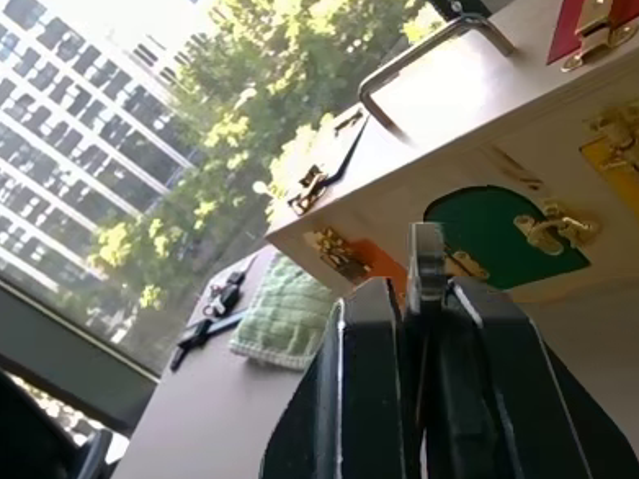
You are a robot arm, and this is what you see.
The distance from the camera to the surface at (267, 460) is 6.6 centimetres.
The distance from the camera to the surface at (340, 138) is 41.9 centimetres.
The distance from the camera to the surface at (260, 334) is 59.8 centimetres.
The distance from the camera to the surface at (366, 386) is 6.8 centimetres.
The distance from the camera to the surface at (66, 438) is 87.4 centimetres.
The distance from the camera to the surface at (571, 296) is 35.0 centimetres.
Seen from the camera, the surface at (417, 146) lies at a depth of 32.2 centimetres.
